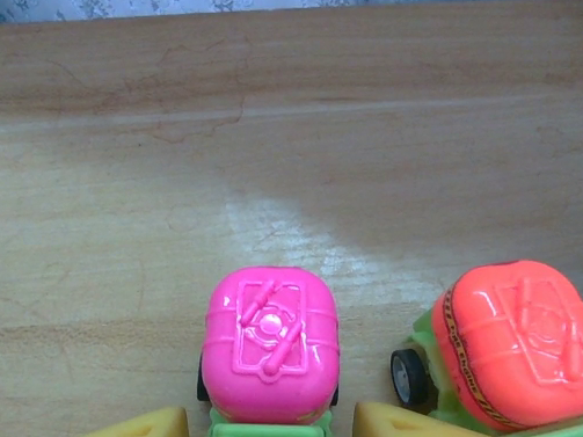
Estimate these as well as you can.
1. If this photo were flipped left-to-right, would the orange-topped truck located at 525,341 appear to the left or right of the pink-topped truck located at 270,358?
left
2. In image terms, which way, right or left, should the gripper shift to go from the pink-topped truck located at 270,358 over to the orange-topped truck located at 525,341?
right
